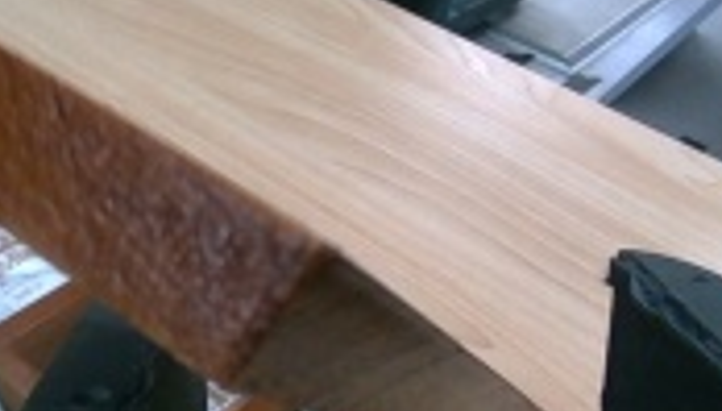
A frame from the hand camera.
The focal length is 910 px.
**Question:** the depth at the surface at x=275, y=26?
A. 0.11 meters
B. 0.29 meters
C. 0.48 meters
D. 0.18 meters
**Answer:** C

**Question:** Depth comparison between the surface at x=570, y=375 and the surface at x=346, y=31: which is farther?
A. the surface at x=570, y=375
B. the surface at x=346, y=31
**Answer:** B

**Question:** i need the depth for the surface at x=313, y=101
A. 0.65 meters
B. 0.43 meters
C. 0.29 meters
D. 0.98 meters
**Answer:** B

